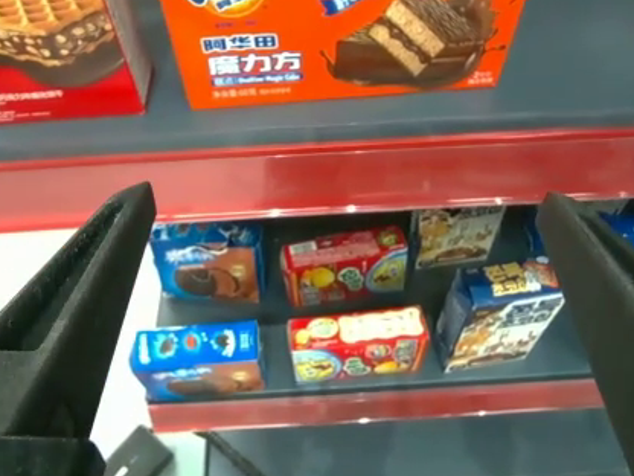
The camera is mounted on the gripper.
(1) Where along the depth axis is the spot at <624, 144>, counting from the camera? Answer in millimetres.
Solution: The depth is 265 mm.
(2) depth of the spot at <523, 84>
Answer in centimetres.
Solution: Somewhere near 28.0 cm.
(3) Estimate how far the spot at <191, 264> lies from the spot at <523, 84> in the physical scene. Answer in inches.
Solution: 17.3 in or so.
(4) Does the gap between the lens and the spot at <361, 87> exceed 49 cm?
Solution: no
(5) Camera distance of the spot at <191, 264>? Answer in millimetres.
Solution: Somewhere near 607 mm.
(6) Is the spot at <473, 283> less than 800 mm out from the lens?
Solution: yes
